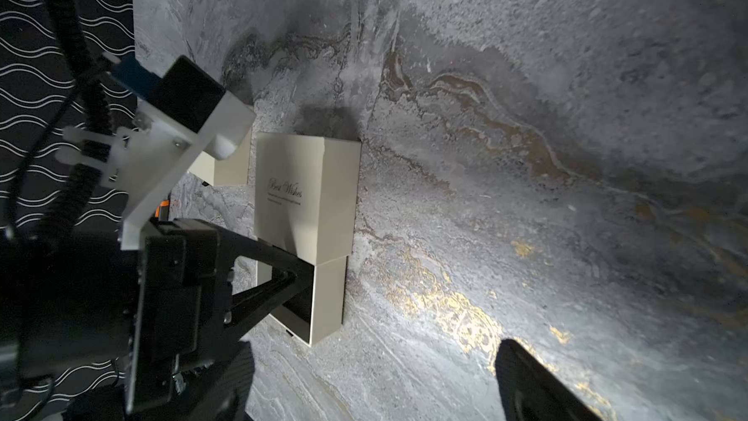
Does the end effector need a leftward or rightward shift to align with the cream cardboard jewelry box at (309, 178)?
left
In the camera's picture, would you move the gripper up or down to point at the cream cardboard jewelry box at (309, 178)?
up
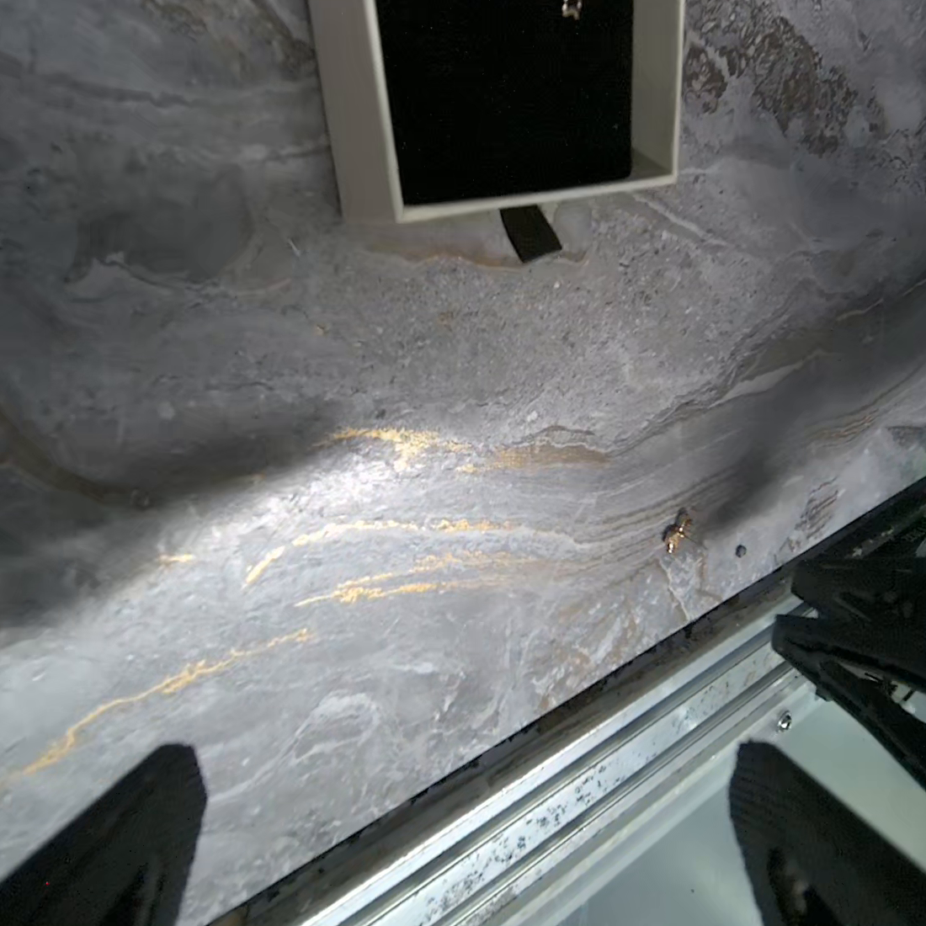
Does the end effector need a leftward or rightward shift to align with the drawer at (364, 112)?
left
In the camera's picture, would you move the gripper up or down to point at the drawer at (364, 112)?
up
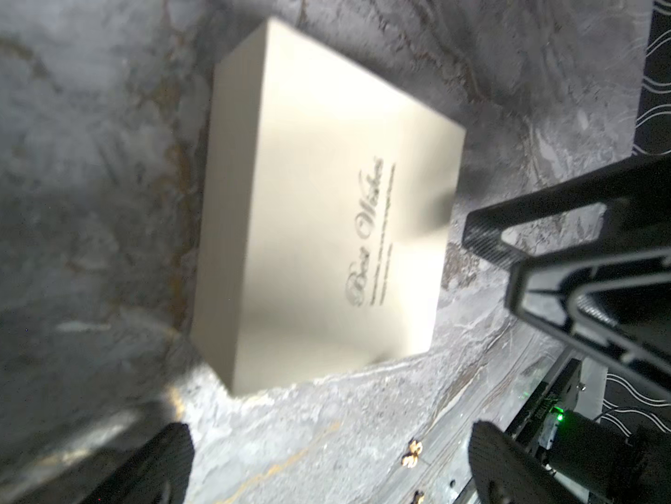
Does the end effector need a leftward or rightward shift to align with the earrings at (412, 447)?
right
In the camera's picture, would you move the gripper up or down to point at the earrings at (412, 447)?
down
